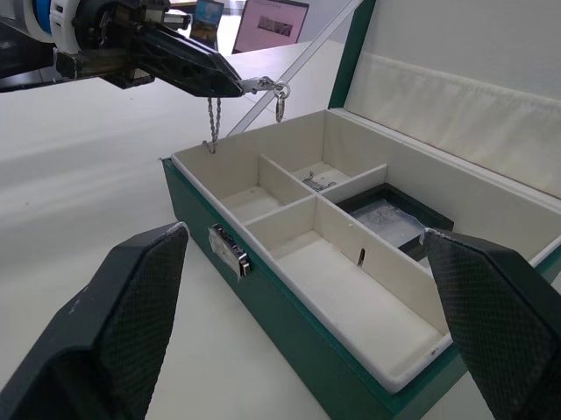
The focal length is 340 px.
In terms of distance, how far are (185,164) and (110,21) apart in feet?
0.34

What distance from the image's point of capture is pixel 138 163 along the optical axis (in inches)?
14.74

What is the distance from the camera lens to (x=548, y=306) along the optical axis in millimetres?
61

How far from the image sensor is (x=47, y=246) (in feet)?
0.88

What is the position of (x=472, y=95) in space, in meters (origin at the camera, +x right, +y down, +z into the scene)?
(0.142, -0.083, 0.248)

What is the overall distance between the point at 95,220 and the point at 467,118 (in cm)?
31.1

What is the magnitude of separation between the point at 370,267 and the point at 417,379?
0.362 feet

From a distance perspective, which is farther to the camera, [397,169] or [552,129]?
[397,169]

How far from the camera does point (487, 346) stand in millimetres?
73

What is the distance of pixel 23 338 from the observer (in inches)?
8.06

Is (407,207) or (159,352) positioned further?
(407,207)

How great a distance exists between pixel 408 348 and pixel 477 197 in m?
0.12

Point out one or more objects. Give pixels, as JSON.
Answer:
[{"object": "silver chain", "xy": [214, 125]}]

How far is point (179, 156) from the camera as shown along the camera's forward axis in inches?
10.27

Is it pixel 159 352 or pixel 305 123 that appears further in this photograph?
pixel 305 123

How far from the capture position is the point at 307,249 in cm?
25.9

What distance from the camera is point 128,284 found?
0.06 m

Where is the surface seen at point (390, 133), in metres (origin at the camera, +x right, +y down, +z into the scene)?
(0.095, -0.065, 0.293)
